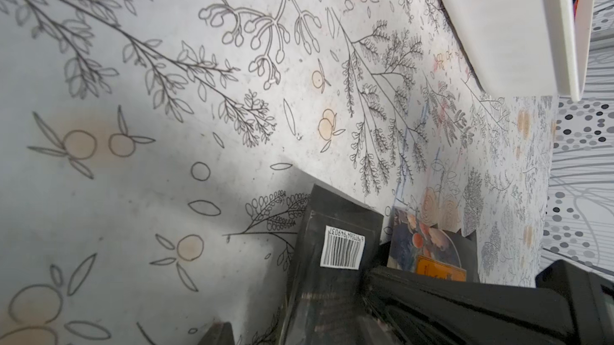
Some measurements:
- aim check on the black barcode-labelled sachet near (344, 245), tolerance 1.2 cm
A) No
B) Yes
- A
